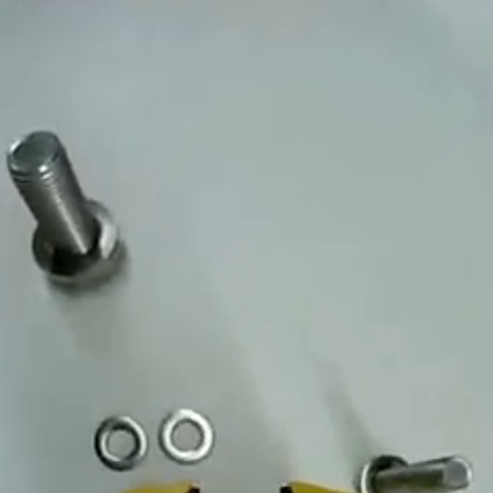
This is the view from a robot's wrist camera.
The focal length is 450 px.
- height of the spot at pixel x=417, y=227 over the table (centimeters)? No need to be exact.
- ~0 cm
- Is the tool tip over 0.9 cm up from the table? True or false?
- true
